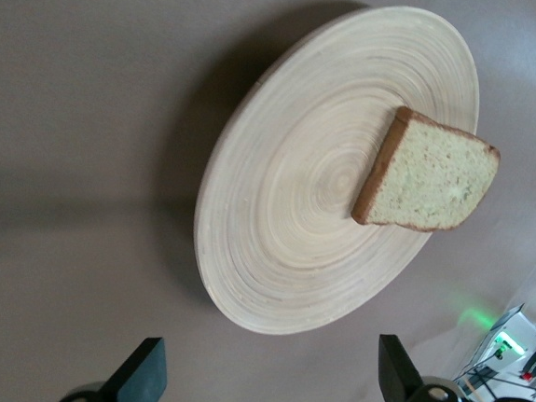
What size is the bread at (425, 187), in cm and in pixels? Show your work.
Physical span ≈ 10.9 cm
Opposite edges: (407, 228), (452, 127)
Span in pixels = sqrt((452 - 407)^2 + (228 - 127)^2) = 111 px
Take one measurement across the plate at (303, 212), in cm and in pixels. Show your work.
Physical span ≈ 27.9 cm
Opposite edges: (260, 333), (403, 7)
Span in pixels = sqrt((403 - 260)^2 + (333 - 7)^2) = 356 px
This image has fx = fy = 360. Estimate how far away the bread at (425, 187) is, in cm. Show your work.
Distance from the camera = focal length * physical span / span in pixels = 360 * 10.9 / 111 = 35.4 cm
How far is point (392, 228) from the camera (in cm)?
40.4
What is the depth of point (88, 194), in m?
0.220
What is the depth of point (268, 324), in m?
0.332
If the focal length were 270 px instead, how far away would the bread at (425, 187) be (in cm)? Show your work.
Distance from the camera = focal length * physical span / span in pixels = 270 * 10.9 / 111 = 26.5 cm
